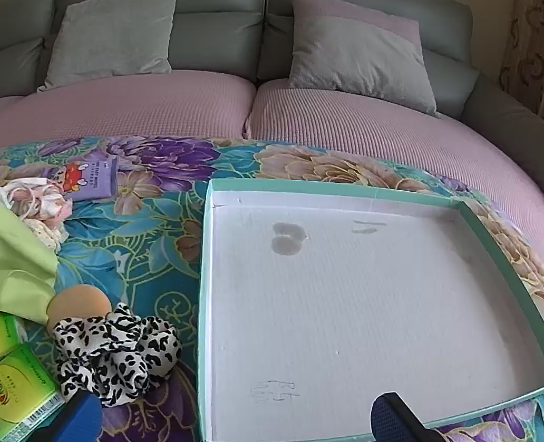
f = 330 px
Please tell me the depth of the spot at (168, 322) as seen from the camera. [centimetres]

20.6 cm from the camera.

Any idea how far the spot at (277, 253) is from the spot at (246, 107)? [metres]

0.548 m

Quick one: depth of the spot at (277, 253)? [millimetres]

Depth: 270 mm.

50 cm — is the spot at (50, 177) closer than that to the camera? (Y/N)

Y

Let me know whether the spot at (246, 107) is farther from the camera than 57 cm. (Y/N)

Y

